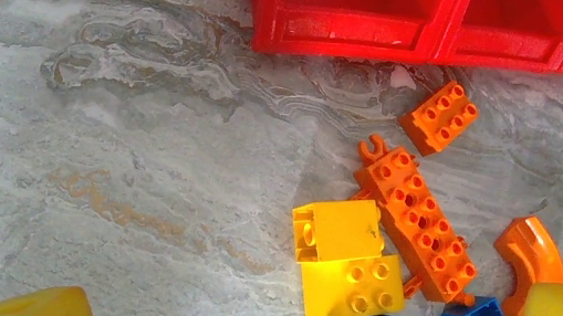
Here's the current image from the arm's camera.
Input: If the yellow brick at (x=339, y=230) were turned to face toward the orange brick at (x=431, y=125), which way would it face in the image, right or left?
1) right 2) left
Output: 1) right
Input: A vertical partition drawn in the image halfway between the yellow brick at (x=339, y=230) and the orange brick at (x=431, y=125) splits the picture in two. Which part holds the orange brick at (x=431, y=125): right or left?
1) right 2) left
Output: 1) right
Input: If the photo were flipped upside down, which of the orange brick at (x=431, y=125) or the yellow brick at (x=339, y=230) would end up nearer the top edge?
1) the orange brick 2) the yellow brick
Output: 2) the yellow brick
